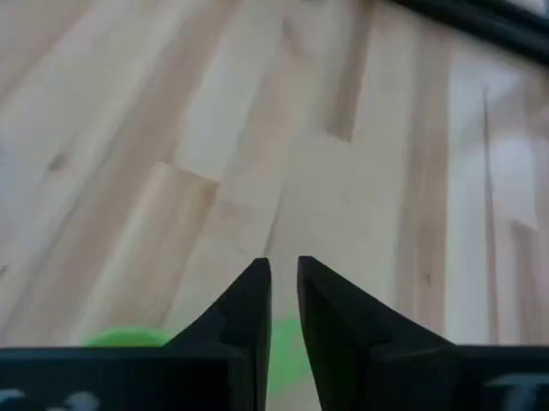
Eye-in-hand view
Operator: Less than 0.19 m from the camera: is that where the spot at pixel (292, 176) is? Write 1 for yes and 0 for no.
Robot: 0
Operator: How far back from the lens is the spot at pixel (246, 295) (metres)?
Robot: 0.078
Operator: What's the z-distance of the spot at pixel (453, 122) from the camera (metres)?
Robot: 0.364
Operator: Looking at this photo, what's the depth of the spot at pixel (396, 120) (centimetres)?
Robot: 34.4
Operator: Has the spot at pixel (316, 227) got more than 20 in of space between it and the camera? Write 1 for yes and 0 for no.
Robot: 0
